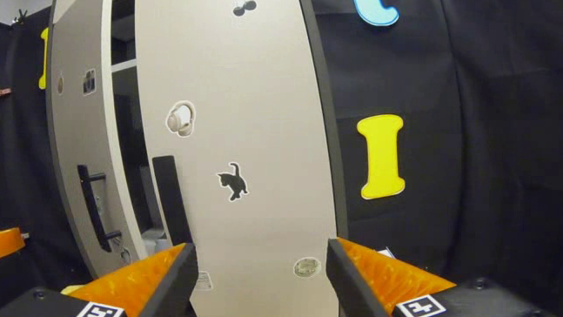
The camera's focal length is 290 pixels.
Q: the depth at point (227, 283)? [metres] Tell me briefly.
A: It's roughly 0.441m from the lens.
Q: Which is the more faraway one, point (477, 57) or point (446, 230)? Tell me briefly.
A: I'd go with point (446, 230).
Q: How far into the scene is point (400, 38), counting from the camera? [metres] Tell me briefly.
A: 0.924m or so.
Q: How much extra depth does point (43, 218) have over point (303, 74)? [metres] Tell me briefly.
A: Depth difference is 0.511m.
